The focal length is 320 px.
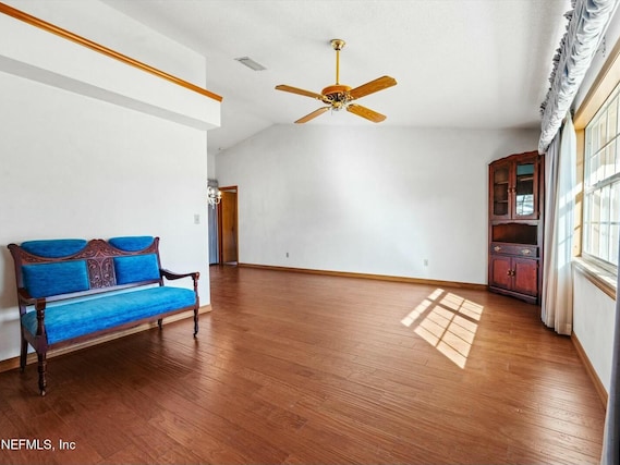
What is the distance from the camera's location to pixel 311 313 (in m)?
4.15

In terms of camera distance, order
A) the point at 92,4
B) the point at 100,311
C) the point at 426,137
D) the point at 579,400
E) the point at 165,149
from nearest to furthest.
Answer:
the point at 579,400 < the point at 100,311 < the point at 92,4 < the point at 165,149 < the point at 426,137

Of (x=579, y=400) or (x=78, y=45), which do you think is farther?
(x=78, y=45)

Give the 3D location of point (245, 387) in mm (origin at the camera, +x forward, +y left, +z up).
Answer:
(2288, 456, -1094)

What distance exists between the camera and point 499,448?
169 cm

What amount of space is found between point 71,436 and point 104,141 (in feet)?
8.50

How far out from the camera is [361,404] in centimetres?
208

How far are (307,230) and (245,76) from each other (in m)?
3.67

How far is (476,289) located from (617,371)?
4.68 m

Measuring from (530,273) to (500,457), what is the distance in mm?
3624

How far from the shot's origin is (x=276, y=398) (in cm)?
215

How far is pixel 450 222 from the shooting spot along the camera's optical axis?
226 inches

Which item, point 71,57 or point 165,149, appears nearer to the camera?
point 71,57

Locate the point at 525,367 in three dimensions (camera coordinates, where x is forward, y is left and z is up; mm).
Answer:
(2590, -1707, -1070)

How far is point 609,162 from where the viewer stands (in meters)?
2.52

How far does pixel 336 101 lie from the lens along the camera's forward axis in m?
3.16

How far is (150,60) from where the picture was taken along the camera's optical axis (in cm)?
345

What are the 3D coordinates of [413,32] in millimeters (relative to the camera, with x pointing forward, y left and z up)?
(2806, -890, 1728)

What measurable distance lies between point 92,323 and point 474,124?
559 centimetres

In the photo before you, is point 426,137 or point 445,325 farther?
point 426,137

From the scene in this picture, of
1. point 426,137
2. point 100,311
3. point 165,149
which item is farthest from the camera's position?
point 426,137

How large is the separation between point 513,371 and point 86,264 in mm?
3724

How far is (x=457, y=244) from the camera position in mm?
5692
